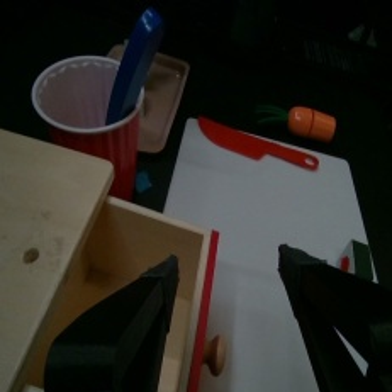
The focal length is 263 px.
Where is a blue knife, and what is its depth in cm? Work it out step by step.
Pixel: (136, 60)
Edge pixels: (121, 62), (146, 73)
Span in the image = sqrt((146 - 121)^2 + (73 - 62)^2) = 27 px
Physical span ≈ 2.0 cm
Depth = focal length * physical span / span in the image = 263 * 2.0 / 27 = 19.5 cm
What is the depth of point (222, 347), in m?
0.188
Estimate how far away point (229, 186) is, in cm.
35.5
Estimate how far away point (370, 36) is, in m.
0.683
